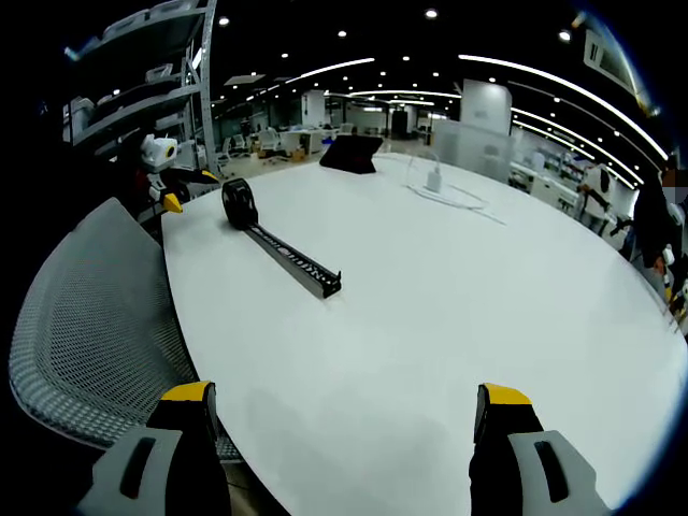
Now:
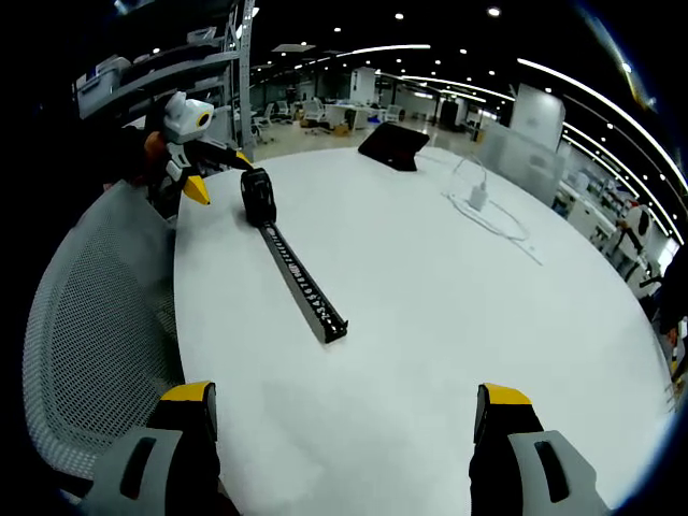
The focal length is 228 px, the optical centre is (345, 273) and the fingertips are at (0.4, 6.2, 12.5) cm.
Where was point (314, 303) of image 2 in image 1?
[307, 269]
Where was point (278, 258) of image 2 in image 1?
[267, 247]
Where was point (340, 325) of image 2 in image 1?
[333, 279]
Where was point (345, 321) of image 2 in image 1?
[337, 275]
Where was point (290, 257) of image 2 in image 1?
[278, 243]
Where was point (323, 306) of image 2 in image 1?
[315, 270]
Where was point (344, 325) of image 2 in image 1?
[337, 278]
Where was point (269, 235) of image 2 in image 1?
[255, 233]
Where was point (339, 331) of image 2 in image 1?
[334, 285]
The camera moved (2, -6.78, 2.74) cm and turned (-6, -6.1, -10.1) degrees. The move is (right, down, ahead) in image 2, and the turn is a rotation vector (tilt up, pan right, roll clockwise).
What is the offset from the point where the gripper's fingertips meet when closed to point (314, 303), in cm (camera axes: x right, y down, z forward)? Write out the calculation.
In image 1: (307, 269)
Lens distortion: small
Corrected for the turn = (307, 269) rotated by (6, 6.1, 10.1) degrees = (335, 241)
Disparity in y = 241 - 303 = -62 px
Pixels from centre = 241 - 273 = -32 px
Depth = (focal length * move down - pixels from centre * move ahead) / disparity = (228 * (-6.78) - (-32) * 2.74) / (-62) = (-1545.84 - (-87.68)) / (-62) = -1458.16 / (-62) = 23.5 cm
Right of the camera ~ -3.3 cm
Down from the camera ~ 3.2 cm
From the fingertips = (right, down, depth) - fingertips = (-3.3, 3.2, 23.5) - (0.4, 6.2, 12.5) = (-3.7, -3.0, 11.0) cm
Would closing now pinch that exact spot? no
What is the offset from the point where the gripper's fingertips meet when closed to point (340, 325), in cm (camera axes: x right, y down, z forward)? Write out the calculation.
In image 1: (333, 279)
Lens distortion: small
Corrected for the turn = (333, 279) rotated by (6, 6.1, 10.1) degrees = (358, 255)
Disparity in y = 255 - 325 = -70 px
Pixels from centre = 255 - 273 = -18 px
Depth = (focal length * move down - pixels from centre * move ahead) / disparity = (228 * (-6.78) - (-18) * 2.74) / (-70) = (-1545.84 - (-49.32)) / (-70) = -1496.52 / (-70) = 21.4 cm
Right of the camera = (x - centre x) * depth / focal length = (340 - 345) * 21.4 / 228 = -0.5 cm
Down from the camera = (y - centre y) * depth / focal length = (325 - 273) * 21.4 / 228 = 4.9 cm
From the fingertips = (right, down, depth) - fingertips = (-0.5, 4.9, 21.4) - (0.4, 6.2, 12.5) = (-0.9, -1.3, 8.9) cm
Would closing now pinch that exact spot? no
